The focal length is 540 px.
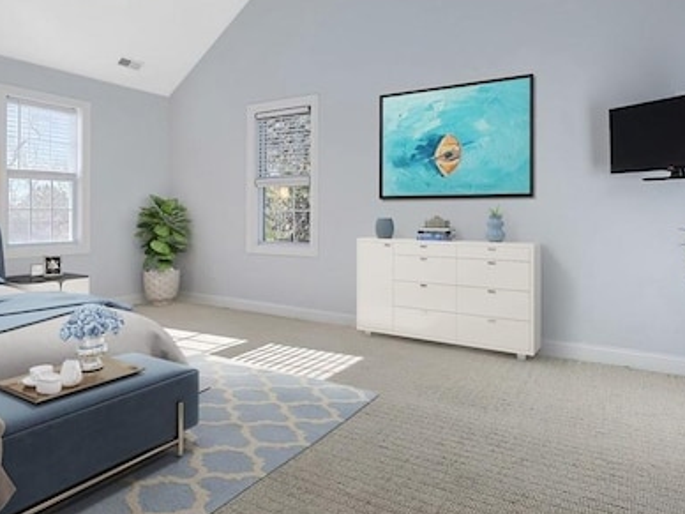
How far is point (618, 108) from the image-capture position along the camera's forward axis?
3.93m

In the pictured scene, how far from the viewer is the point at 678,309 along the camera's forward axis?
4.00 m

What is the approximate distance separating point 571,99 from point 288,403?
311 centimetres

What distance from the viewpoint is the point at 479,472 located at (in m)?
2.49

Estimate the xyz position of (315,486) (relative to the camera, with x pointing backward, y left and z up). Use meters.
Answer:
(-2.31, 0.12, -0.95)

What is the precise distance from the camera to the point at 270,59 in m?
5.69

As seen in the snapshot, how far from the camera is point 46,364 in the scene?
233 centimetres

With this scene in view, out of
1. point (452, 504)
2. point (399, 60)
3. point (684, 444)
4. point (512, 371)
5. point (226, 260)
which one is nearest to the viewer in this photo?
point (452, 504)

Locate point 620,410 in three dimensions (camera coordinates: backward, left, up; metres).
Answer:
(-3.30, -1.58, -0.87)

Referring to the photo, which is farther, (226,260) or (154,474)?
(226,260)

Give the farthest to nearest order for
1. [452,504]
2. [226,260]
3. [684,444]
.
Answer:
[226,260]
[684,444]
[452,504]

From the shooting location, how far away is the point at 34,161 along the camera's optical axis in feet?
16.9

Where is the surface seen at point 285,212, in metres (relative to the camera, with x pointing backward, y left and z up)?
(-5.92, 0.65, 0.50)

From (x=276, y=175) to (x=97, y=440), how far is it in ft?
13.7

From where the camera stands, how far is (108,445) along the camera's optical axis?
6.86ft

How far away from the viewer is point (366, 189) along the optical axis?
5.23m

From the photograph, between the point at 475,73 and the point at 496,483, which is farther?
the point at 475,73

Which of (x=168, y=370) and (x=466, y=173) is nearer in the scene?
(x=168, y=370)

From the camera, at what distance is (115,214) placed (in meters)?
5.94

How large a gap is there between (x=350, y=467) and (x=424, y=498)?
1.25ft

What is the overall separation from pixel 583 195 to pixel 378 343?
2.01 meters

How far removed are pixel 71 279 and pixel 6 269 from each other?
0.64 metres

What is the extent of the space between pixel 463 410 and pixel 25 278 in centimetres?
392
